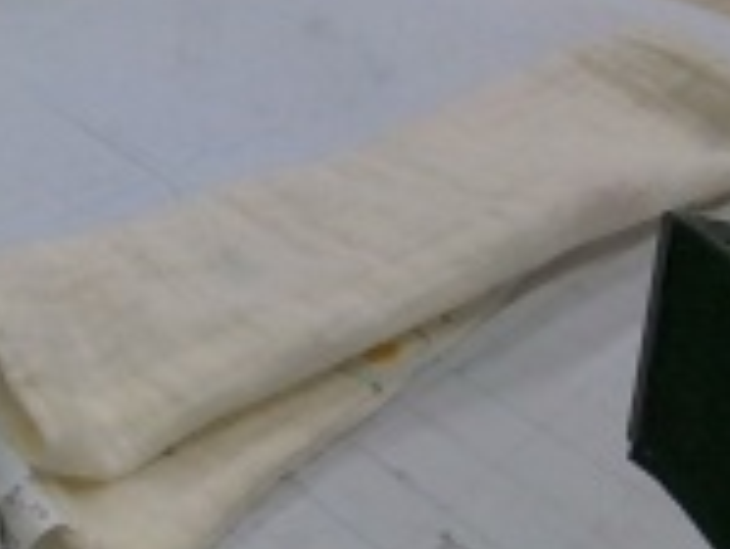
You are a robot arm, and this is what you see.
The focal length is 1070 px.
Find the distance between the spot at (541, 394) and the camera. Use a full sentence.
The camera sees the spot at (541, 394) at a depth of 27cm.
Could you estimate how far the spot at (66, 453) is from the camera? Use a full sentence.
From the lens, the spot at (66, 453) is about 19cm away.
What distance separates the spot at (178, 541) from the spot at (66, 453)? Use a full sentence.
Between the spot at (178, 541) and the spot at (66, 453), the distance is 3cm.
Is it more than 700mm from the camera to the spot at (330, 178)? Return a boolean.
False
